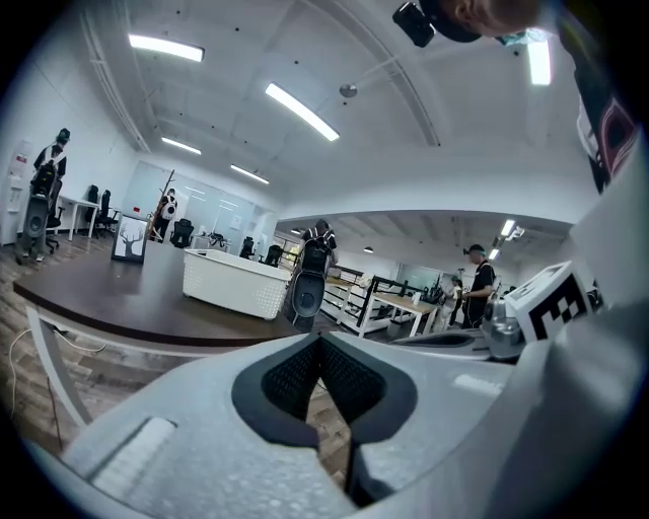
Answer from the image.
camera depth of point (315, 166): 4.12 meters
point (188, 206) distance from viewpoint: 3.69 meters
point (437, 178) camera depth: 2.00 meters
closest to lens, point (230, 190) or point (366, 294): point (366, 294)
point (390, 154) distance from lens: 2.64 meters
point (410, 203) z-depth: 2.34 meters
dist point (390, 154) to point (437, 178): 1.15 meters
